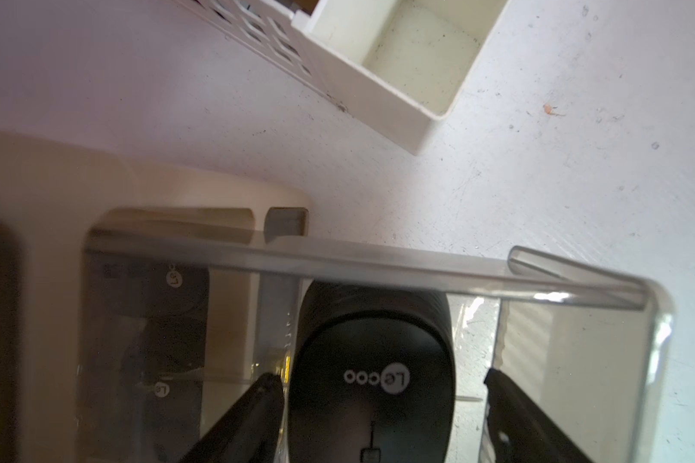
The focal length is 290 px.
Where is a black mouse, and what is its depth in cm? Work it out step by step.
Pixel: (372, 375)
Edge pixels: (289, 384), (454, 397)
Apparent size = √((454 - 289)² + (397 - 384)²) = 166 px
True size ≈ 5.3 cm
Depth = focal length · true size / apparent size = 290 · 5.3 / 166 = 9.3 cm
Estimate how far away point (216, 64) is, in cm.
20.1
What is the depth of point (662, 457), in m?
0.211
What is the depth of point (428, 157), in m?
0.201
